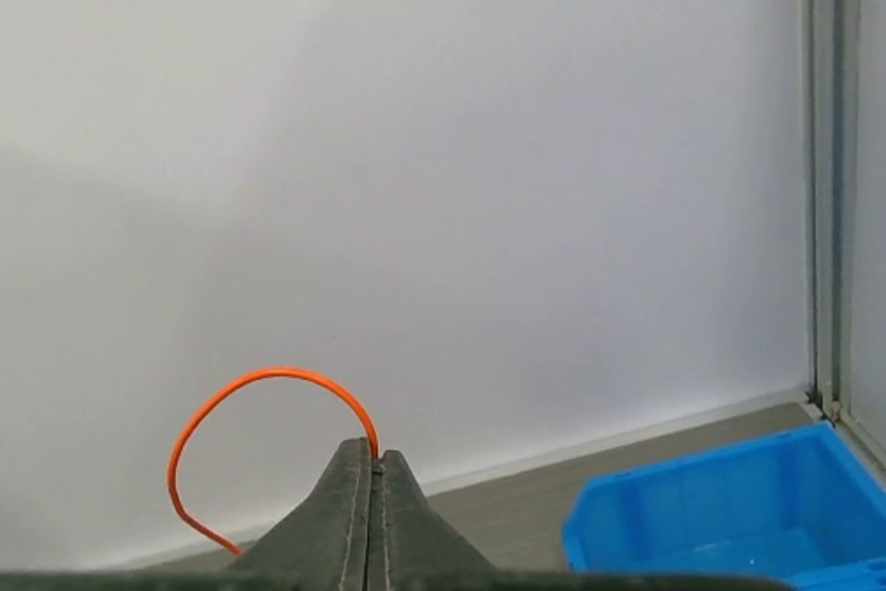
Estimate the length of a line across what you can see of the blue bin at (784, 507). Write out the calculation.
Actual size ≈ 24.7 cm
Edges: (566, 548), (881, 492)
Size in the image = √((881 - 566)² + (548 - 492)²) = 320 px
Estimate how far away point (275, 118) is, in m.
0.64
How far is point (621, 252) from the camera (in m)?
0.70
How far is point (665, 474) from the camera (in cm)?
59.7
